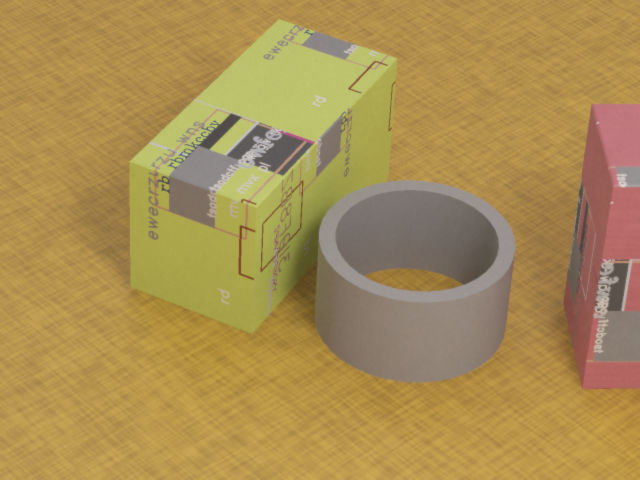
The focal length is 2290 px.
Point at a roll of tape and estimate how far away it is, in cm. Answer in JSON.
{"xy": [405, 318], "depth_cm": 103.3}
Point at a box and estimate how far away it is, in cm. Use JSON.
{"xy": [258, 173], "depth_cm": 105.0}
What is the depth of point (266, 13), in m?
1.297
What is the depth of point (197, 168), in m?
1.051
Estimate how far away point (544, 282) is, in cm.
111.8
